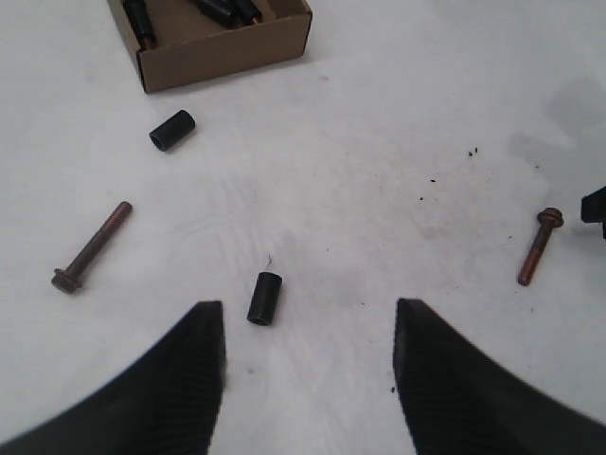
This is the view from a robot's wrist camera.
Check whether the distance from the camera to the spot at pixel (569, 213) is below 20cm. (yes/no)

no

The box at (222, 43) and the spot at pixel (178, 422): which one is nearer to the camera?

spot at pixel (178, 422)

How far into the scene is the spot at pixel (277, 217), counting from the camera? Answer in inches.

14.2

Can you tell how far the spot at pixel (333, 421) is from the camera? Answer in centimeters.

30.5

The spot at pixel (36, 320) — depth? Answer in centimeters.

30.2

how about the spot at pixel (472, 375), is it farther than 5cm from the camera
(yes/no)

yes

